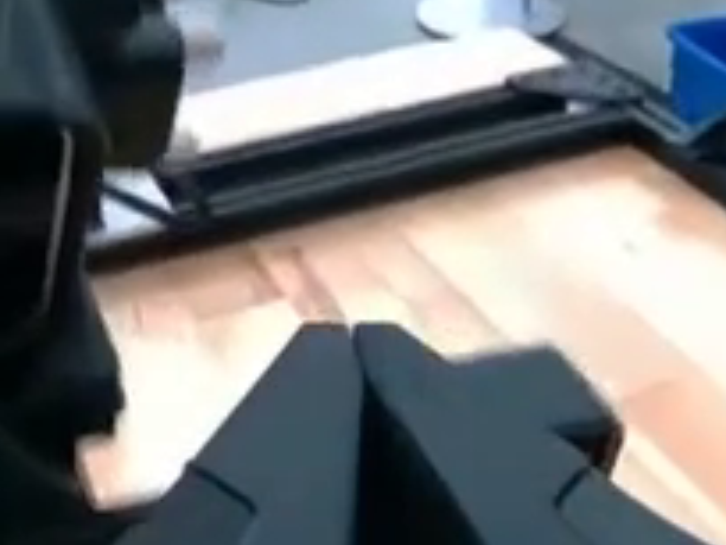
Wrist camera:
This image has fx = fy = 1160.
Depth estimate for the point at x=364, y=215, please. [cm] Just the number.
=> 64.4
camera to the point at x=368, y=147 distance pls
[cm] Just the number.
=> 68.8
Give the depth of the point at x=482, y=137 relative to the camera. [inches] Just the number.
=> 27.2
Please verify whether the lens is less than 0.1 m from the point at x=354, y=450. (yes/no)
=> yes
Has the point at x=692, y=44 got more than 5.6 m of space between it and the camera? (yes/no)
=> no
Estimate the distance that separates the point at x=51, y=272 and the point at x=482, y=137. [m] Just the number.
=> 0.577
